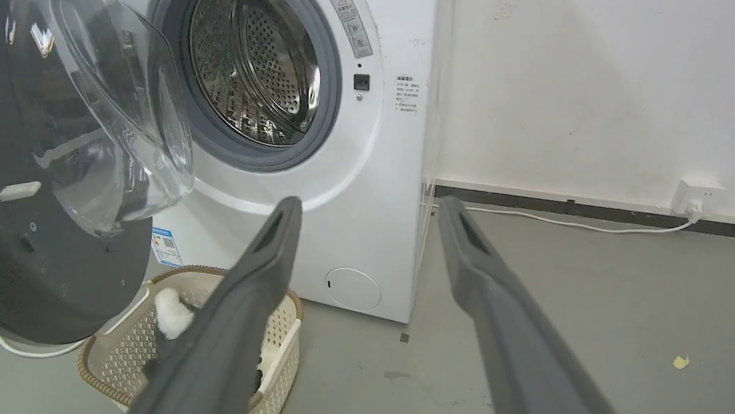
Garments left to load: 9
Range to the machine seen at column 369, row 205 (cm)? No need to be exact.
55 cm.
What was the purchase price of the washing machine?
The purchase price cannot be determined from the photo.
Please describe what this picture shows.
The picture shows a white front-loading washing machine with its door open, a woven-style basket holding some items on the floor beside it, and two gripper fingers in the foreground.
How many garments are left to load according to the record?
9 garments.
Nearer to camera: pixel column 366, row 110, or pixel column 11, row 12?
Pixel column 11, row 12.
